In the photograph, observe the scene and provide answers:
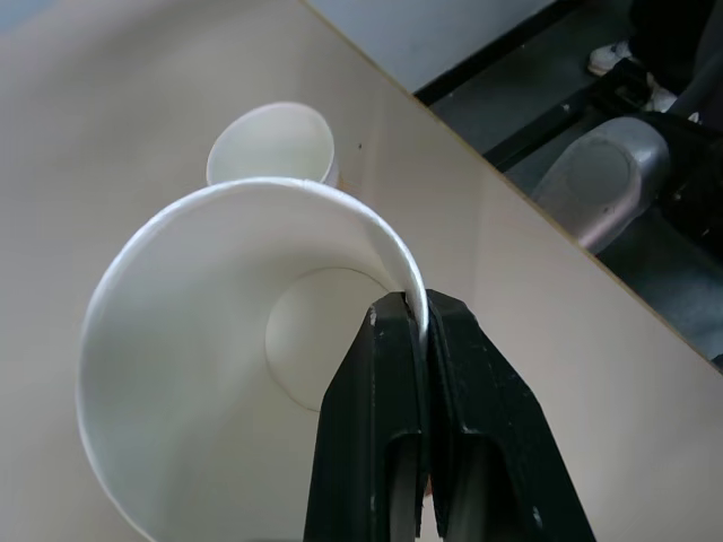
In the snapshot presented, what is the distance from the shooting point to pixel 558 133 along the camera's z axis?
1.012 metres

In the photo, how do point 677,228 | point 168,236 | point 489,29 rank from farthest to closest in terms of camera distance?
point 489,29 → point 677,228 → point 168,236

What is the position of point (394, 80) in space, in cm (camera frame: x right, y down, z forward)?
(2.5, -14.7, 33.9)

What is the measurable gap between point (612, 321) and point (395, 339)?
0.730 feet

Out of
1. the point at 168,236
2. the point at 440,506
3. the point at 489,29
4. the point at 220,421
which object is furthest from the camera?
the point at 489,29

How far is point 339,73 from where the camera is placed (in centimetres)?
35.2

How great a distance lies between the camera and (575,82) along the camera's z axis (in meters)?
1.054

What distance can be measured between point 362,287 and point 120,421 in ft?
0.280

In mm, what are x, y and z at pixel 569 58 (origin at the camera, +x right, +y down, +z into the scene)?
(506, -526, 1077)

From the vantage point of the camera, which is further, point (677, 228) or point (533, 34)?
point (533, 34)

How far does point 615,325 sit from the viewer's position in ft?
0.812

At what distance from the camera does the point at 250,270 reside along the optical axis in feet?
0.437

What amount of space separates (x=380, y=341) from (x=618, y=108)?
1122 millimetres

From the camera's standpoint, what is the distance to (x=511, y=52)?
1118 mm

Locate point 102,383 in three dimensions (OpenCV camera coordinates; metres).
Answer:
(-0.053, 0.023, 0.090)

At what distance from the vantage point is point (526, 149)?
1.009 meters

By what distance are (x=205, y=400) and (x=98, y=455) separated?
40mm

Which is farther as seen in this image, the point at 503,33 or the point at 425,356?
the point at 503,33

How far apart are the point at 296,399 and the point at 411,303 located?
0.294 ft

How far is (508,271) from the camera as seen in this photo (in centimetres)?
27.0

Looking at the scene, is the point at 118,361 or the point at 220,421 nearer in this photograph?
the point at 118,361

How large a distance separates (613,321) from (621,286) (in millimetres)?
22

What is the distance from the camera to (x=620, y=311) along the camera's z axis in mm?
250
